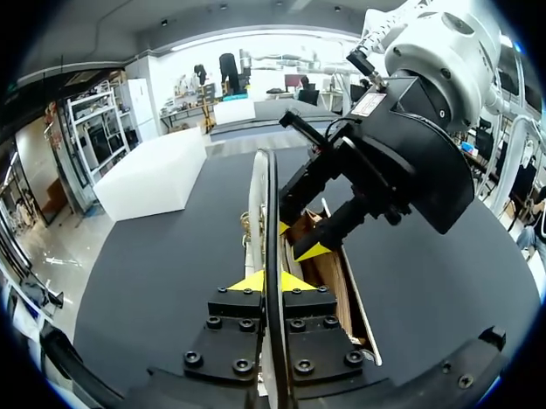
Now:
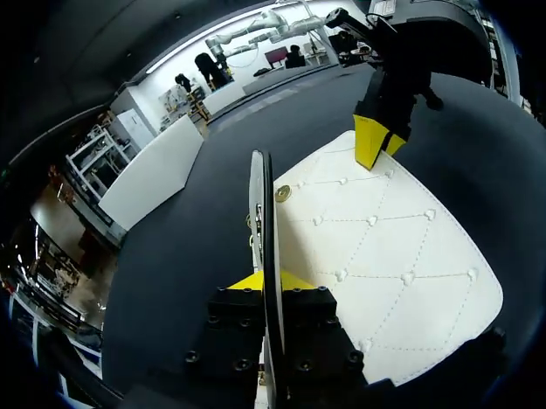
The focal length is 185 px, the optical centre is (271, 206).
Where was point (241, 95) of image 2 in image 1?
[251, 116]
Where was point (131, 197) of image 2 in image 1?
[128, 196]
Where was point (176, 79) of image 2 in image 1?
[195, 68]
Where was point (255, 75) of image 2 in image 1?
[268, 92]
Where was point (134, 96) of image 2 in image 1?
[151, 67]
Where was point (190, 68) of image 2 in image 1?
[211, 62]
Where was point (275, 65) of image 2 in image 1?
[290, 89]
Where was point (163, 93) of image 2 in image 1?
[178, 76]
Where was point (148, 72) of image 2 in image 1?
[173, 49]
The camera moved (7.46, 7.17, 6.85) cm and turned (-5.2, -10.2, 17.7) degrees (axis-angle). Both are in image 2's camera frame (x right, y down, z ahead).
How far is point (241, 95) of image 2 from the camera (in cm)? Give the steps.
Match in image 1: (251, 116)
Lens distortion: too large to triangulate
Depth: about 127.2 cm
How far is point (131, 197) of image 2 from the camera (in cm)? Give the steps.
Match in image 1: (128, 196)
Lens distortion: too large to triangulate
Depth: about 42.9 cm
